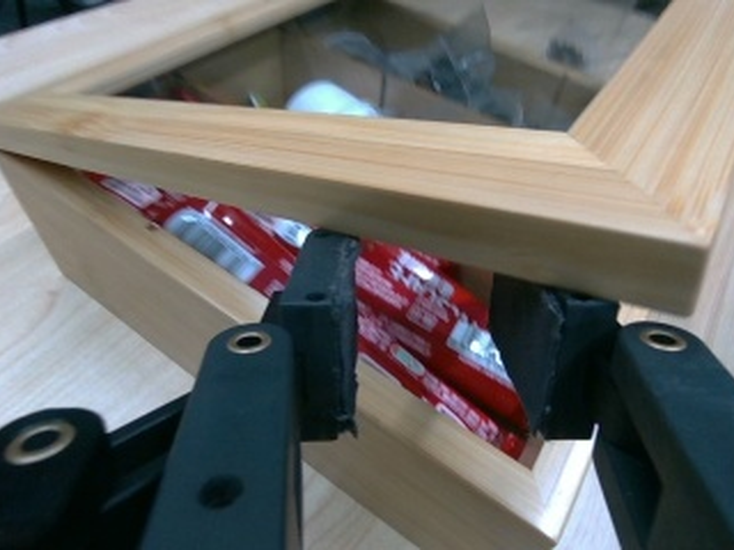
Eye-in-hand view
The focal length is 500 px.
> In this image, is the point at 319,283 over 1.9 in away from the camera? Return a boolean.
true
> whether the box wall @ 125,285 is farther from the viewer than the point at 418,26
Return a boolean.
false
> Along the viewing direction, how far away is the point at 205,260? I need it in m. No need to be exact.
The depth is 0.16 m.
